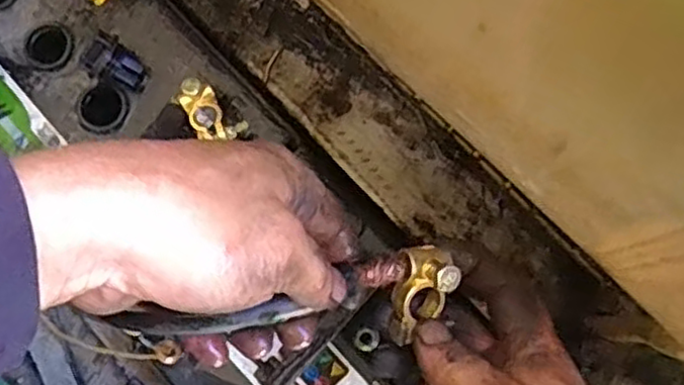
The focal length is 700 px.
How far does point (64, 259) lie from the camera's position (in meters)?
0.215

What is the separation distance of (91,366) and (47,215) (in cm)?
34.0

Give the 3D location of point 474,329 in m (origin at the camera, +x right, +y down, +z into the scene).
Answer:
(0.065, 0.067, 0.349)

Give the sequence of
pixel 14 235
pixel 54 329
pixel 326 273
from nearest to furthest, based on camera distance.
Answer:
pixel 14 235
pixel 326 273
pixel 54 329

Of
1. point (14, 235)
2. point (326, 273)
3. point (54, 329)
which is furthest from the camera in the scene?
point (54, 329)

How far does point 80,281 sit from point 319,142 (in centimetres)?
32.1

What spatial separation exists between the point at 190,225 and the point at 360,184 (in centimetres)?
30.9

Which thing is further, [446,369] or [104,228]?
[446,369]

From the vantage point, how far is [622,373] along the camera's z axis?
0.503 m

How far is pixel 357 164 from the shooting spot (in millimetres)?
529

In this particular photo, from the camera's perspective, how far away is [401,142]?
532mm

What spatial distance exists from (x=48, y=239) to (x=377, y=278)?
156 mm

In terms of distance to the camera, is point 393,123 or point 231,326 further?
point 393,123

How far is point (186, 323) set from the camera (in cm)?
30.4

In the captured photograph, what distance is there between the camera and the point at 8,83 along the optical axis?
0.481 metres

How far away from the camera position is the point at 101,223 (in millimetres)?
214

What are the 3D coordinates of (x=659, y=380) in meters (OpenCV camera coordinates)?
(0.221, 0.131, 0.501)

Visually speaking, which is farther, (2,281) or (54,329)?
(54,329)

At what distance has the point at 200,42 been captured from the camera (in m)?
0.484

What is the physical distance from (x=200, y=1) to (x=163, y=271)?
37.8cm

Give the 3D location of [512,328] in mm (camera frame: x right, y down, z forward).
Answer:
(78, 63, 327)

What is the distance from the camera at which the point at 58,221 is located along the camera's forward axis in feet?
0.681

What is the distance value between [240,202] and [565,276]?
0.349m
